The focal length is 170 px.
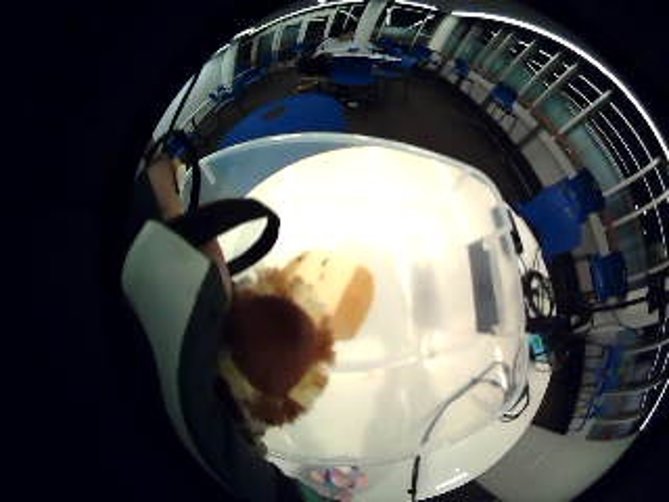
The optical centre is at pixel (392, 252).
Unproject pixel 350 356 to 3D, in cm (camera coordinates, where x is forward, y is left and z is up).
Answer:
(23.6, 6.7, -16.5)

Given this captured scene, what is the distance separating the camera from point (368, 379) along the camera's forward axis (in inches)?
9.05

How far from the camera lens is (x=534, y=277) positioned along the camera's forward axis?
39.8 cm

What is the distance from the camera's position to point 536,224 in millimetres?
809

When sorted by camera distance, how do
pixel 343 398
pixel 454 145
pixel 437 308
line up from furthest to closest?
pixel 454 145 > pixel 437 308 > pixel 343 398

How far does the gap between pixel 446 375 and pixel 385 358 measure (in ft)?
0.42

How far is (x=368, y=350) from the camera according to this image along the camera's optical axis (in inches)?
9.67

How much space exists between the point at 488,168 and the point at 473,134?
28.16 inches

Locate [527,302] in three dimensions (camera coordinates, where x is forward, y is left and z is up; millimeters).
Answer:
(348, -359, -130)

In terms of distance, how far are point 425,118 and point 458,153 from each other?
2.475 ft

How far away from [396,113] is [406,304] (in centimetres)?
248.3

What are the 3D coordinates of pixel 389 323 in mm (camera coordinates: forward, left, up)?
(266, 4, -115)

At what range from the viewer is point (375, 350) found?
24.8cm

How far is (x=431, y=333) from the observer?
0.28 meters

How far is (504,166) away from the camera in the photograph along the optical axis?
6.589ft

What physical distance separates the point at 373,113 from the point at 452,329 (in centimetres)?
244.3

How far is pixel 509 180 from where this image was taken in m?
1.93

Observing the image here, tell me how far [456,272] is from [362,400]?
280 mm

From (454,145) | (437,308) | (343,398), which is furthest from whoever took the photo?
(454,145)

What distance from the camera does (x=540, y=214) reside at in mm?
789

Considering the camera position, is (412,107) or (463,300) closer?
(463,300)

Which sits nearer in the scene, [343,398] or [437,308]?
[343,398]

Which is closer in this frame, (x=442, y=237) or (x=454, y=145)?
(x=442, y=237)
